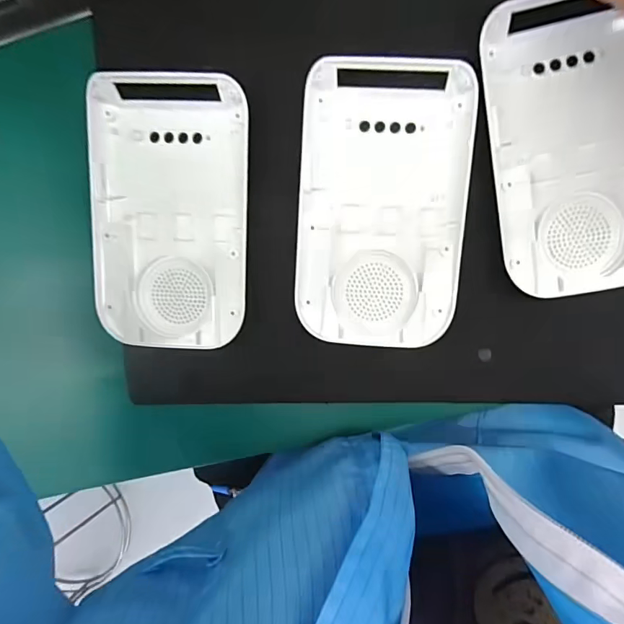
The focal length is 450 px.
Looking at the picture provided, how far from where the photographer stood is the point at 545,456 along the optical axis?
0.831 ft

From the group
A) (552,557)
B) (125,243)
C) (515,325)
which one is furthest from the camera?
(515,325)

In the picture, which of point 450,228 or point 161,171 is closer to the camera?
point 450,228

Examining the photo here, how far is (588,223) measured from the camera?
275 millimetres

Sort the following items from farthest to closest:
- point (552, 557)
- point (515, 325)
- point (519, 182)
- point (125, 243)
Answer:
point (515, 325) > point (125, 243) > point (519, 182) > point (552, 557)

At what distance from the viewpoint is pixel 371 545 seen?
0.528 feet

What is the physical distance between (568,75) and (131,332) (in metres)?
0.302

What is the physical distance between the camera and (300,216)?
28.4cm

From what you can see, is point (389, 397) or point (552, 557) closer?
point (552, 557)

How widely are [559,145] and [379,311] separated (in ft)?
0.464

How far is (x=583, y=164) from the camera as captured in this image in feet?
0.906

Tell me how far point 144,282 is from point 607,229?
0.287m

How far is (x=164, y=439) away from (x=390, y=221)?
0.710ft

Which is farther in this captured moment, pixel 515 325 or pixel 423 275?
pixel 515 325

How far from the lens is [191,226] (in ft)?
0.998

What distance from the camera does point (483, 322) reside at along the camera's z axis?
34.7 cm

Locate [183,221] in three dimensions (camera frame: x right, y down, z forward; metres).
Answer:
(-0.081, -0.054, 0.306)

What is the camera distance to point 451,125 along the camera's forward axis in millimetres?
283

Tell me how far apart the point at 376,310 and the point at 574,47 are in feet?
0.596

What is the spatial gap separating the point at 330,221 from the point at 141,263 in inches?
4.94

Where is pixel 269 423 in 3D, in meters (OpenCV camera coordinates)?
(-0.031, 0.087, 0.336)

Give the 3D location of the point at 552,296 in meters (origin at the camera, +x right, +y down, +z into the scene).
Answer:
(0.143, -0.007, 0.268)

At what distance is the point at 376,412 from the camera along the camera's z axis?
35.9 centimetres
